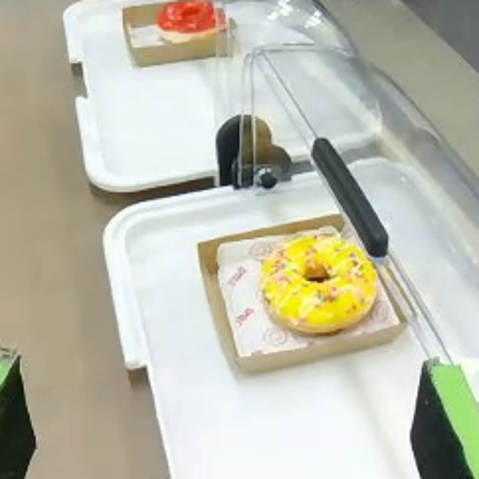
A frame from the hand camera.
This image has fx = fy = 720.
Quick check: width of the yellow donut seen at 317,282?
Best guess: 3.6 inches.
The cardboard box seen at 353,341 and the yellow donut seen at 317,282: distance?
Straight line: 2.3 inches.
